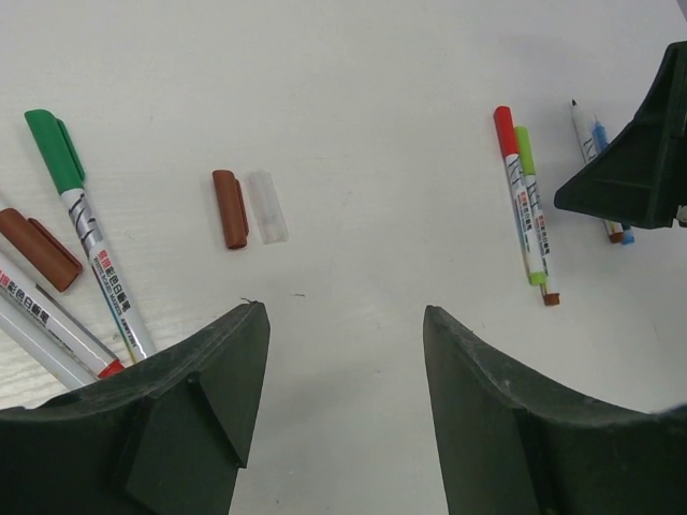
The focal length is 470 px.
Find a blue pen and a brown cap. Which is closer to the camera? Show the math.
Blue pen: at (600, 128), depth ≈ 41.7 cm
Brown cap: at (56, 263), depth ≈ 20.0 cm
Comparison: 20.0 < 41.7
Closer: brown cap
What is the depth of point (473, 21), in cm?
38.9
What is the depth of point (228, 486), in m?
0.11
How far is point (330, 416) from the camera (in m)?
0.24
